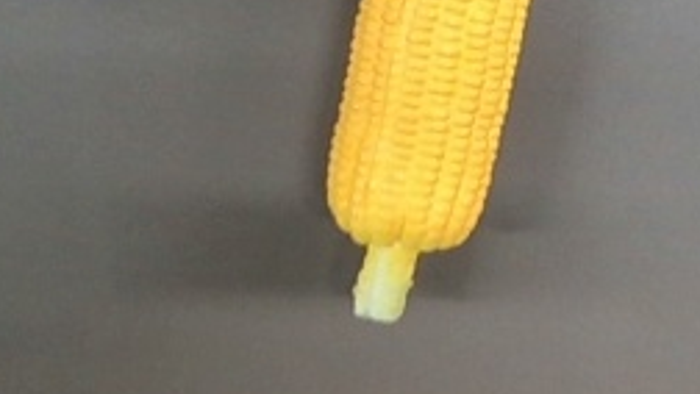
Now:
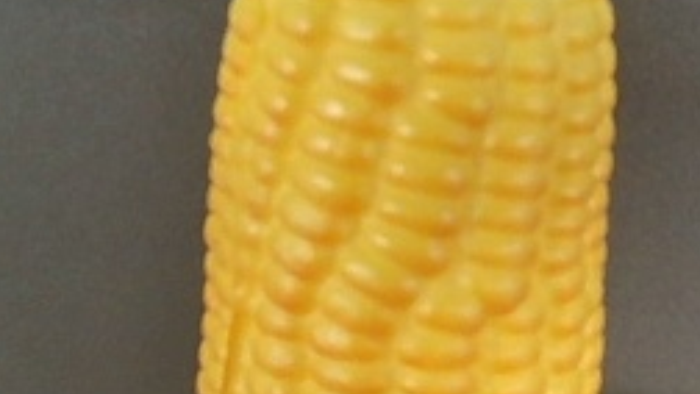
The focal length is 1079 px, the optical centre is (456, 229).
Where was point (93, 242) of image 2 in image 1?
out of view
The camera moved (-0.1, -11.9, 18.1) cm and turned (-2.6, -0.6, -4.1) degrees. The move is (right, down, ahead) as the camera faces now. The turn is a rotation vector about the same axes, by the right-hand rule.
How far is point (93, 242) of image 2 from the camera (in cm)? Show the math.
Same point in image 1: out of view, so can't triangulate
Depth ≈ 14.8 cm
